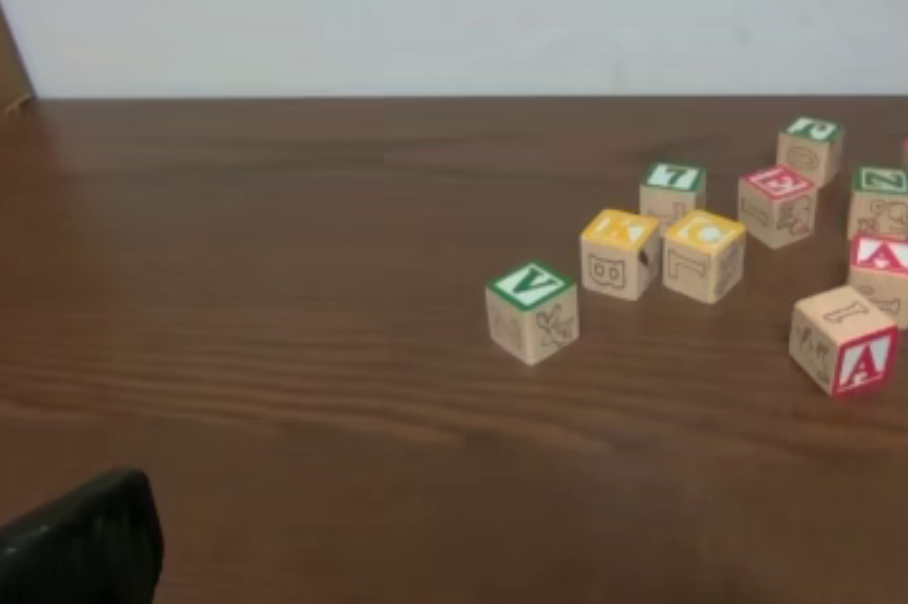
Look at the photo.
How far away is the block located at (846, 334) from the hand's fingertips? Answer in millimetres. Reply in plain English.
I estimate 256 millimeters.
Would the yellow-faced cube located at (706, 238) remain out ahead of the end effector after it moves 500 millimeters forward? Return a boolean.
false
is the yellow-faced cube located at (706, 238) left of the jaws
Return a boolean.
false
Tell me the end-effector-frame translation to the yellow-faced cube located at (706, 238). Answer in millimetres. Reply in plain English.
The gripper should go 73 millimeters to the right, 103 millimeters down and 274 millimeters forward.
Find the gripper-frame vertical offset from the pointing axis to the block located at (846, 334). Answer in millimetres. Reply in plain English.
The gripper's vertical error to the block located at (846, 334), expressed in its own frame, is 108 millimeters down.
